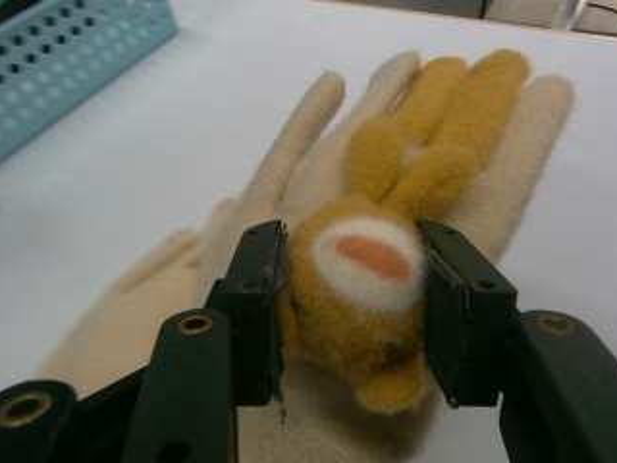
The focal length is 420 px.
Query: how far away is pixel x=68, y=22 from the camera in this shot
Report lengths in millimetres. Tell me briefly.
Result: About 334 mm from the camera.
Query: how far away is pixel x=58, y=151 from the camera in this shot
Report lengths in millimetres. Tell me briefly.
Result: About 344 mm from the camera.
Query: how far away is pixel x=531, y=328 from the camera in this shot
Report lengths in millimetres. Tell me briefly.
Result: About 70 mm from the camera.
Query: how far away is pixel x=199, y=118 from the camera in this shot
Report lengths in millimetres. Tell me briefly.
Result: About 343 mm from the camera.
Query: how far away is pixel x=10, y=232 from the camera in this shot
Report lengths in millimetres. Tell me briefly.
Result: About 296 mm from the camera.
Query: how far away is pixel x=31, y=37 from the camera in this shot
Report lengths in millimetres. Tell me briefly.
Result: About 317 mm from the camera.
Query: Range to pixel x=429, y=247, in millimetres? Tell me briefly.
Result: Its depth is about 93 mm.
